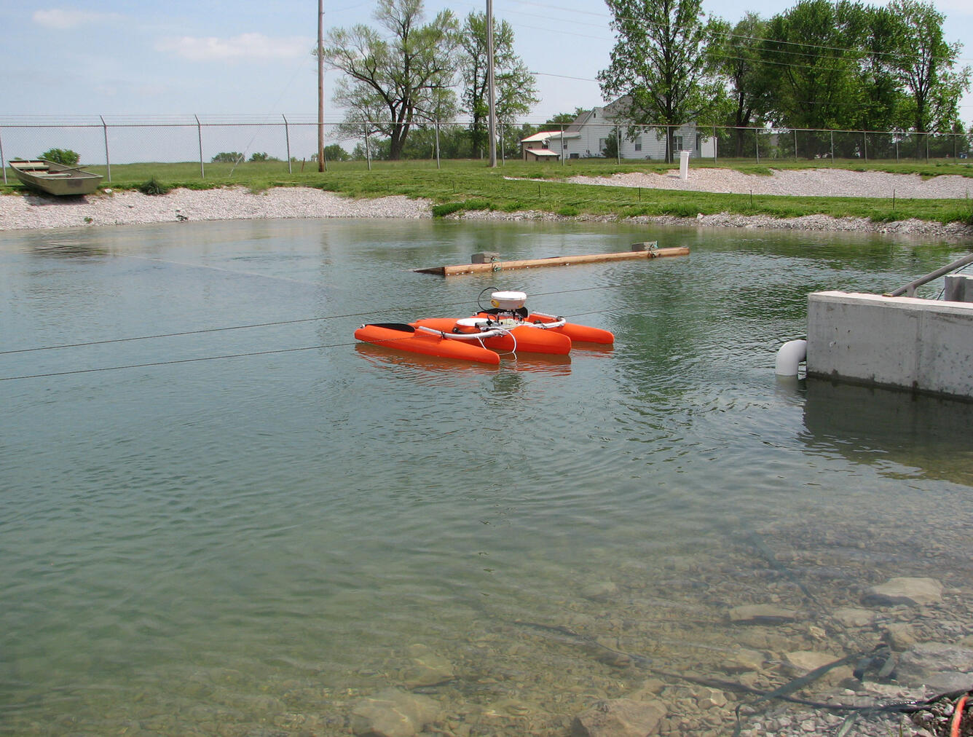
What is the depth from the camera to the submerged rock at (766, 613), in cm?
455.9
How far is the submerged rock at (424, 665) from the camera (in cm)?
419.5
